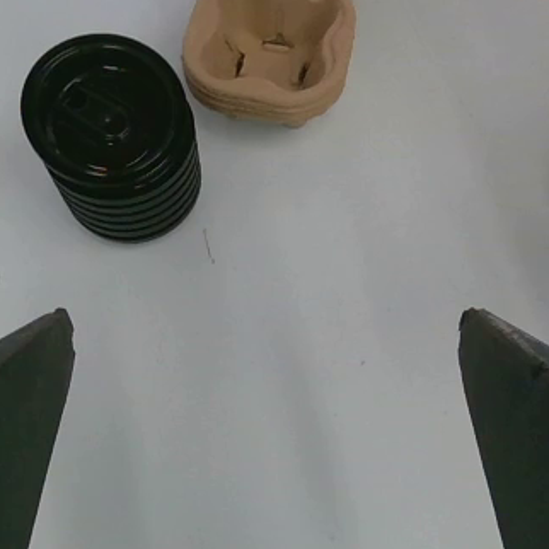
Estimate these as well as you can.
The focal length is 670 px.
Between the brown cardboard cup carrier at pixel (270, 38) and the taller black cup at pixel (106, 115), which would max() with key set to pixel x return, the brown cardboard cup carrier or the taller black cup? the brown cardboard cup carrier
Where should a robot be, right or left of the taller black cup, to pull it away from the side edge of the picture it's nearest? right
